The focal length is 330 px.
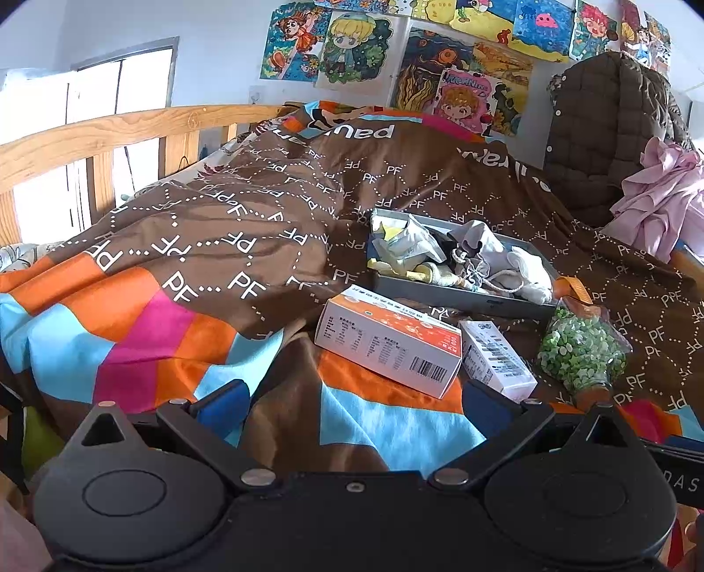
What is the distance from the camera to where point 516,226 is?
700 millimetres

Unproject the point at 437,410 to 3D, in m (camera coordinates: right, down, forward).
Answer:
(0.068, 0.090, 0.262)

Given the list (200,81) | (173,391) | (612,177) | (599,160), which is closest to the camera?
(173,391)

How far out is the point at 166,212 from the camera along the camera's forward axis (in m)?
0.284

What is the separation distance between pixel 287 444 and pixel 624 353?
1.408 ft

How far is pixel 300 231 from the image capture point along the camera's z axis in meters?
0.410

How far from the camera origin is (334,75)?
3.555ft

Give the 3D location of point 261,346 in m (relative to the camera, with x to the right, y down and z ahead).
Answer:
(-0.075, 0.034, 0.253)

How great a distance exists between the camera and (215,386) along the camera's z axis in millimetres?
206

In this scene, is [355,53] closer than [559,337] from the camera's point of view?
No

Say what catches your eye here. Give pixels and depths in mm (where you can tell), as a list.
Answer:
- brown quilt (264, 229): 374 mm
- wooden rail (88, 135)
- grey tray (440, 298): 419 mm
- small white carton (497, 357): 338 mm
- orange-and-white box (392, 341): 280 mm

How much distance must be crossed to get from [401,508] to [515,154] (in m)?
1.438

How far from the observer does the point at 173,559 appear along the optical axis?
35 millimetres

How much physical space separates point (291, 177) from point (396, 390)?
44.2 centimetres

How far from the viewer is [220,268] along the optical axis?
1.003 ft

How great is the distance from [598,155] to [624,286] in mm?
511

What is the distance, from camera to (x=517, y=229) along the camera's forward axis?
695 mm

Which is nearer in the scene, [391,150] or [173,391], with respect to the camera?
[173,391]
